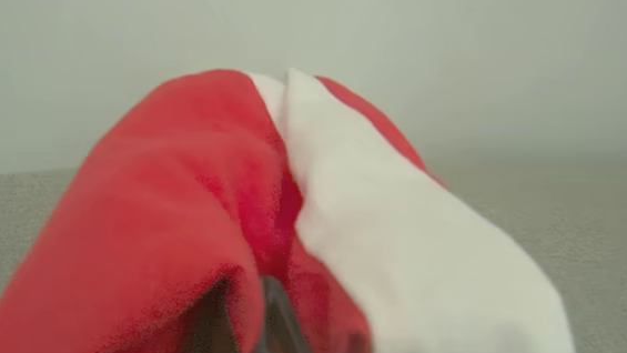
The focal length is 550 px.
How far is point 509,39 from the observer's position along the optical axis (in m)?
0.517

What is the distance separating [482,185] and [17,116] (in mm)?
347

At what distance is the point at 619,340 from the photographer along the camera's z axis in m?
0.273

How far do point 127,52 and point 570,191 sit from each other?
1.107ft

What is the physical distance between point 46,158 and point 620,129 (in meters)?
0.597

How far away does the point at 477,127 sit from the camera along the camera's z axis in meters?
0.570

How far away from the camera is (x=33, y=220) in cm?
24.8

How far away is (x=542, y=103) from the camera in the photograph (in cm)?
57.9

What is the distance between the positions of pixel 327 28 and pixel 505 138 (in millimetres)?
245

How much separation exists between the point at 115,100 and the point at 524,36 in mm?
357

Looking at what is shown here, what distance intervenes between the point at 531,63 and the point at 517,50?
0.98 inches

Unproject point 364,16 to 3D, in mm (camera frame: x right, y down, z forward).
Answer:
(39, -125, 460)

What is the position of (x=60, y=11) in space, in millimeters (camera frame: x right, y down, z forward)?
(-174, -114, 382)

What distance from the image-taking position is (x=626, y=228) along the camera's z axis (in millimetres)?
373

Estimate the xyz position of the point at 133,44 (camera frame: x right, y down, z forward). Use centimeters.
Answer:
(-13.3, -9.7, 41.2)

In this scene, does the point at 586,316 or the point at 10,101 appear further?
the point at 10,101

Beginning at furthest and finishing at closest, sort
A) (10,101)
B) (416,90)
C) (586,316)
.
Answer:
(416,90) > (10,101) > (586,316)

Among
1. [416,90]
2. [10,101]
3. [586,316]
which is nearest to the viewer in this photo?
[586,316]

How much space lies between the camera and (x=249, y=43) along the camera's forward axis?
441 mm

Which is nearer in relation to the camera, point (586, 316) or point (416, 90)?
point (586, 316)

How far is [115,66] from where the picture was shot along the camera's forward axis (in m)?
0.417

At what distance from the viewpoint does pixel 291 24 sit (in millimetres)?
444
